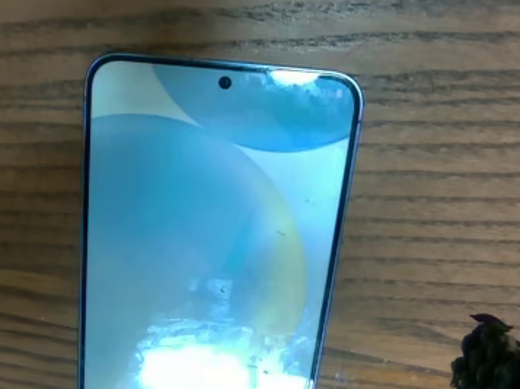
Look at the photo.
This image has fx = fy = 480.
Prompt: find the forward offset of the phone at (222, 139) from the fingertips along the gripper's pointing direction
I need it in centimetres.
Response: 5.4 centimetres

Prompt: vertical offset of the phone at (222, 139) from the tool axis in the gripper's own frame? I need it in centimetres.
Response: up 2.7 centimetres

